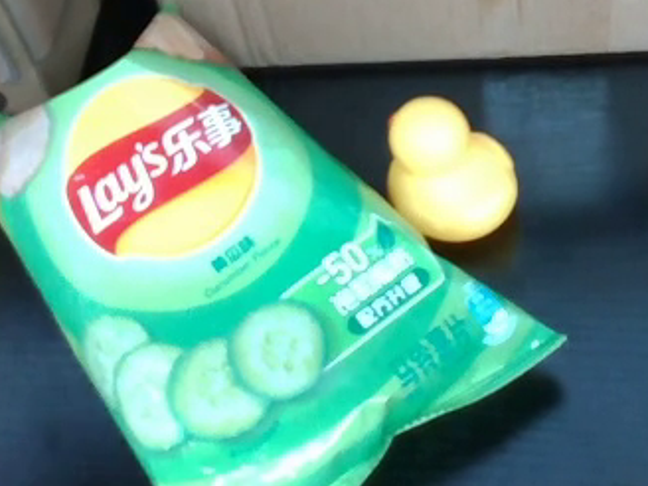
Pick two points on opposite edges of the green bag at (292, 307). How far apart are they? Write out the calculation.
Actual size ≈ 17.1 cm
Opposite edges: (144, 34), (376, 460)
Size in the image = √((376 − 144)² + (460 − 34)²) = 485 px
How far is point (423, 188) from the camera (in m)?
0.433
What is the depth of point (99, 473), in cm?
40.6
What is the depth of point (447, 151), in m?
0.427
